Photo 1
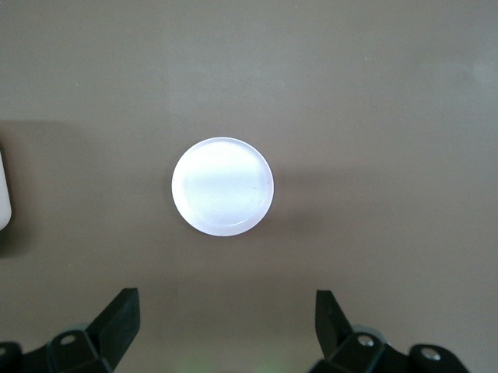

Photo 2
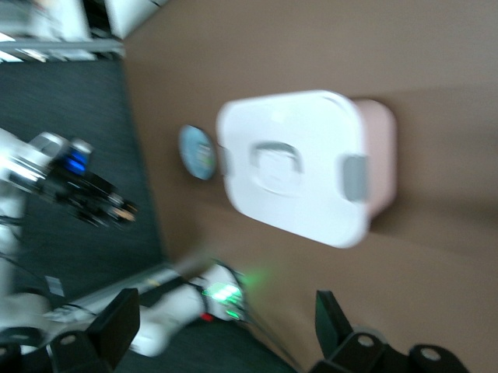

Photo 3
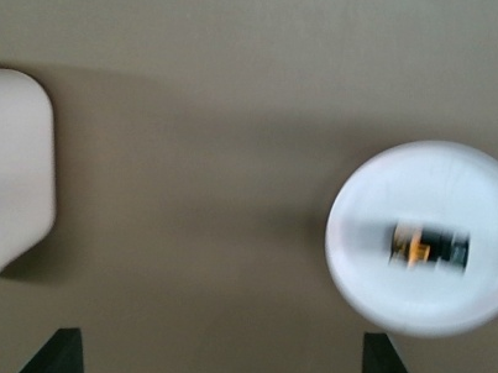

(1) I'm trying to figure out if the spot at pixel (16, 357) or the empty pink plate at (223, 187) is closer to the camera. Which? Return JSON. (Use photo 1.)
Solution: {"estimate": "spot at pixel (16, 357)"}
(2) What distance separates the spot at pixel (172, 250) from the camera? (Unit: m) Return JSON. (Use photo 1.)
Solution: {"estimate_m": 0.589}
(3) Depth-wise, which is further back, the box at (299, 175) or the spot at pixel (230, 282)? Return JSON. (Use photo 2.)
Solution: {"estimate": "spot at pixel (230, 282)"}
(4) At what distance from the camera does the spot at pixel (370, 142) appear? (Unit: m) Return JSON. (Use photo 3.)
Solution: {"estimate_m": 0.449}
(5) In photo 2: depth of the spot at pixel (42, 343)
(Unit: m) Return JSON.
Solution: {"estimate_m": 0.634}
